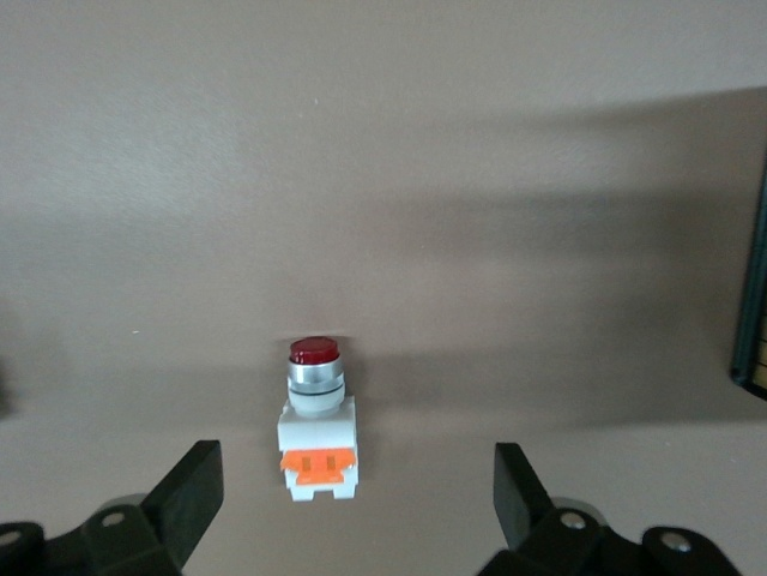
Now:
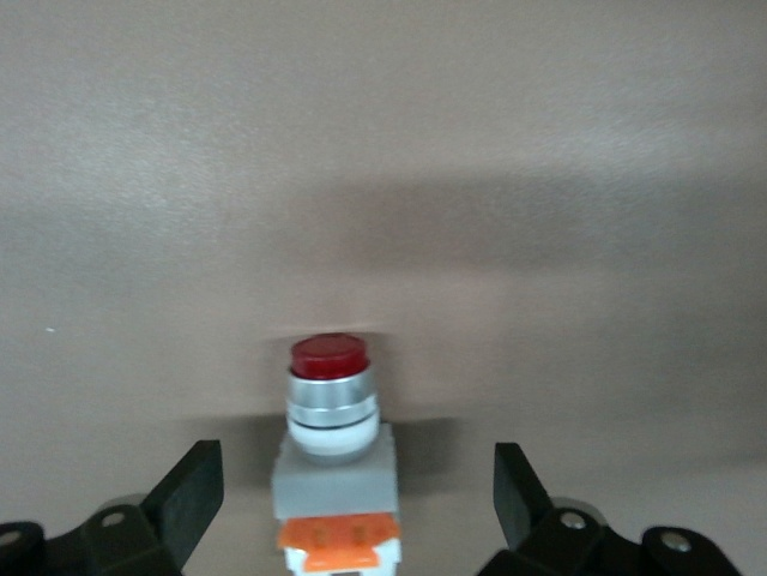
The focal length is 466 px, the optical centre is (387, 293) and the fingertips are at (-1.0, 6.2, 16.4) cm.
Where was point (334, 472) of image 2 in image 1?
[315, 422]
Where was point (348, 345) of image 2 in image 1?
[326, 344]
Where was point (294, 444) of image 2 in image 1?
[290, 404]
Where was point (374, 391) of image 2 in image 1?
[342, 372]
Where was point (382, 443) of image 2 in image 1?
[346, 404]
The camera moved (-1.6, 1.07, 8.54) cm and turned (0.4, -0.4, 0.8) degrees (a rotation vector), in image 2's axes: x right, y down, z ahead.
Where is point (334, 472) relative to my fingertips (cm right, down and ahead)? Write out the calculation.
In image 1: (315, 422)
Lens distortion: small
Corrected for the turn = (315, 422) rotated by (-0.4, 0.4, -0.8) degrees = (320, 426)
Disparity in y = 426 - 472 = -46 px
Pixels from centre = 426 - 293 = 133 px
Depth = (focal length * move down - pixels from centre * move ahead) / disparity = (466 * 1.07 - 133 * 8.54) / (-46) = (498.62 - 1135.82) / (-46) = -637.2 / (-46) = 13.9 cm
Right of the camera = (x - centre x) * depth / focal length = (334 - 387) * 13.9 / 466 = -1.6 cm
Down from the camera = (y - centre y) * depth / focal length = (472 - 293) * 13.9 / 466 = 5.3 cm
Offset = (right, down, depth) - fingertips = (-1.6, 5.3, 13.9) - (-1.0, 6.2, 16.4) = (-0.6, -0.9, -2.5) cm
Is that point where the fingertips would close? maybe
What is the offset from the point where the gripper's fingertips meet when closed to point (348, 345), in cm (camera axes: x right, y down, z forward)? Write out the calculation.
In image 1: (326, 344)
Lens distortion: small
Corrected for the turn = (326, 344) rotated by (-0.4, 0.4, -0.8) degrees = (330, 348)
Disparity in x = 330 - 348 = -18 px
Pixels from centre = 330 - 387 = -57 px
Depth = (focal length * move right - pixels from centre * move ahead) / disparity = (466 * (-1.6) - (-57) * 8.54) / (-18) = (-745.6 - (-486.78)) / (-18) = -258.82 / (-18) = 14.4 cm
Right of the camera = (x - centre x) * depth / focal length = (348 - 387) * 14.4 / 466 = -1.2 cm
Down from the camera = (y - centre y) * depth / focal length = (345 - 293) * 14.4 / 466 = 1.6 cm
Offset = (right, down, depth) - fingertips = (-1.2, 1.6, 14.4) - (-1.0, 6.2, 16.4) = (-0.2, -4.6, -2.0) cm
Is that point where the fingertips would close? no
